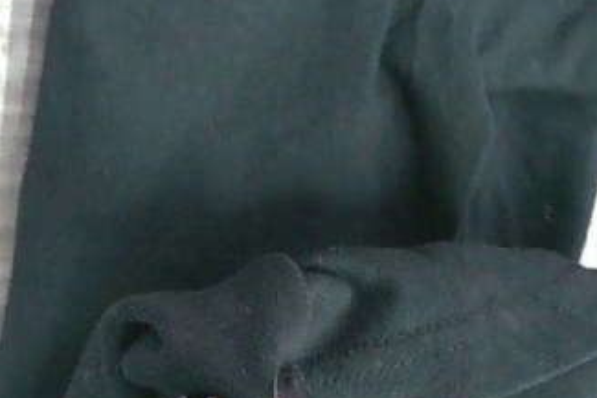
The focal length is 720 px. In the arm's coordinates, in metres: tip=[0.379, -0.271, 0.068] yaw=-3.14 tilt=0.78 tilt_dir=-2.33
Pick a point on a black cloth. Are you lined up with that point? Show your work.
Black cloth: at (342, 65)
Where the gripper would land if it went straight down: (151, 303)
Offset right in the image ≈ 0.057 m
Offset up in the image ≈ 0.057 m
Image right, in the arm's axes = (cos(yaw), sin(yaw)) = (cos(-3.14), sin(-3.14)) = (-1.000, -0.002)
Image up, in the arm's axes = (-sin(yaw), cos(yaw)) = (0.002, -1.000)
Move = offset right × image right + offset up × image up = 0.057 × (-1.000, -0.002) + 0.057 × (0.002, -1.000) = (-0.057, -0.057) m
Goal = tip + move = (0.379, -0.271) + (-0.057, -0.057) = (0.322, -0.328) m
Length of the move = √((-0.057)² + (-0.057)²) = 0.081 m
Lined up (within 0.02 m)? 0.081 ≥ 0.02, so no
